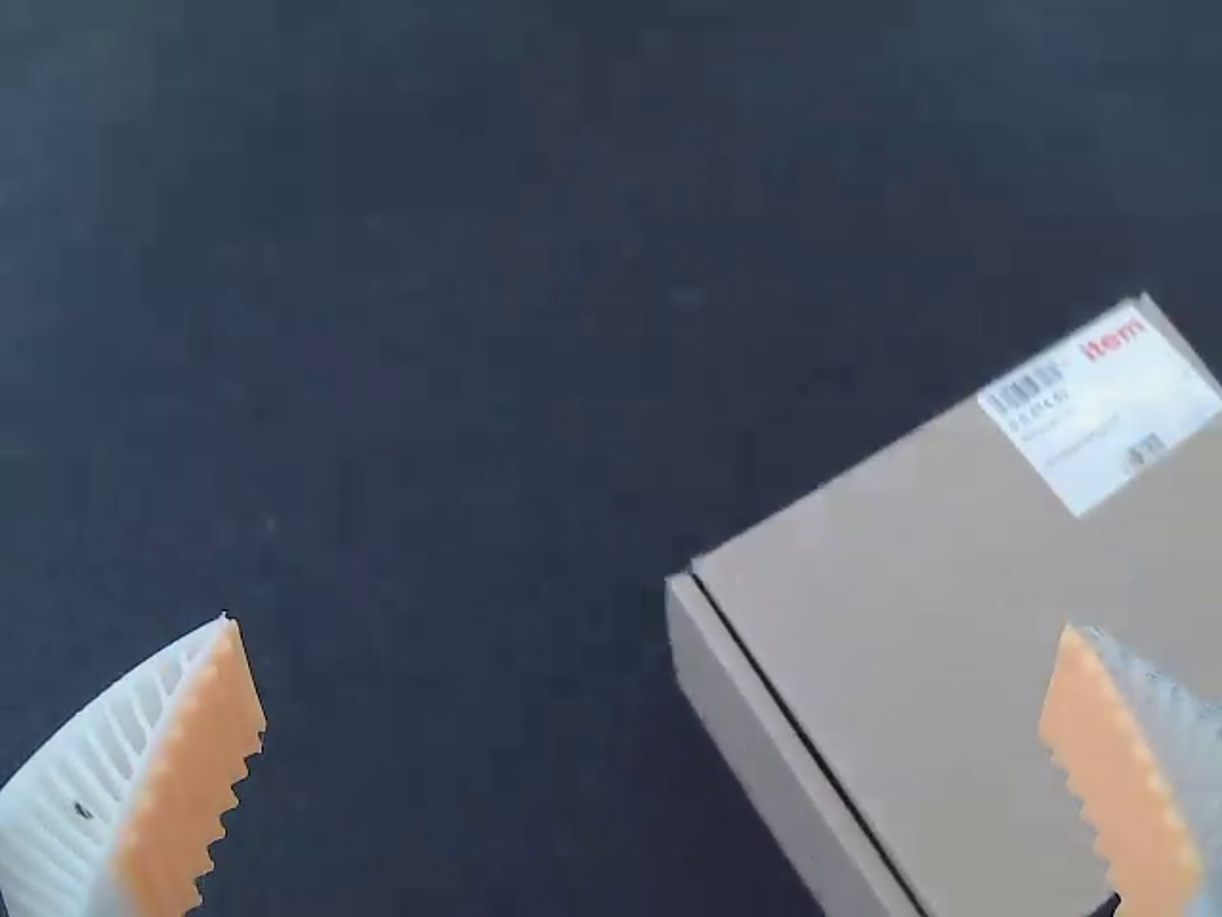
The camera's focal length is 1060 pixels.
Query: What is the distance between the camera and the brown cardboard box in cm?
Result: The camera is 24.8 cm from the brown cardboard box.
